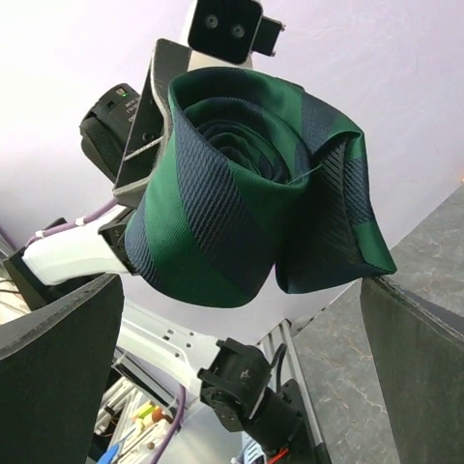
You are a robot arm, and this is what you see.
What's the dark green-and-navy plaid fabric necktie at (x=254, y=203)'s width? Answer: 0.08 m
